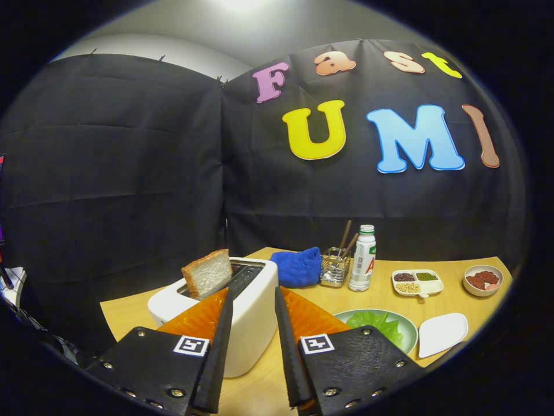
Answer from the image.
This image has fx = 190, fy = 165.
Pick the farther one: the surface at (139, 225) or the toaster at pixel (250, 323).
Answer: The surface at (139, 225)
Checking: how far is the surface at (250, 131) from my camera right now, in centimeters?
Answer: Roughly 101.1 centimeters
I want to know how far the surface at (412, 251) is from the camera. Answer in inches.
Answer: Roughly 22.3 inches
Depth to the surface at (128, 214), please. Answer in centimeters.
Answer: Roughly 67.3 centimeters
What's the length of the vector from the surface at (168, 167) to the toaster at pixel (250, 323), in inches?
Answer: Roughly 37.2 inches
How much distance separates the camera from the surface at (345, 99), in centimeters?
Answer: Roughly 67.7 centimeters
